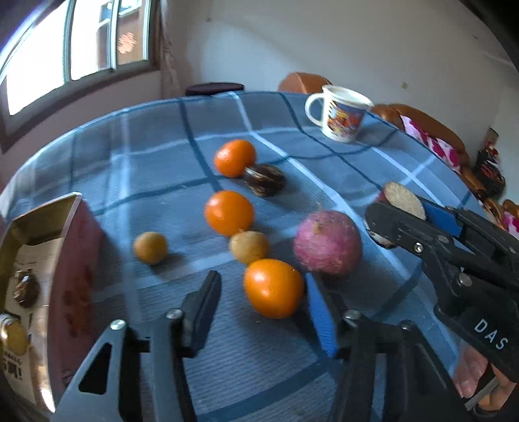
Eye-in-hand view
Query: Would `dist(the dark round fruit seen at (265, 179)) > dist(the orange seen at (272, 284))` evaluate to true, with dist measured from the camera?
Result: yes
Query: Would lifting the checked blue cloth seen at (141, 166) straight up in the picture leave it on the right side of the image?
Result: no
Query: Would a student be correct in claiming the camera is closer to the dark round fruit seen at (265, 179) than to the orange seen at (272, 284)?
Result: no
